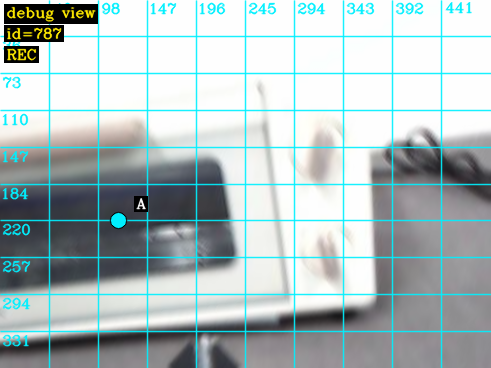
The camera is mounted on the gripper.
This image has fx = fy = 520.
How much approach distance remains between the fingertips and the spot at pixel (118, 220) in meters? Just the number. 0.252
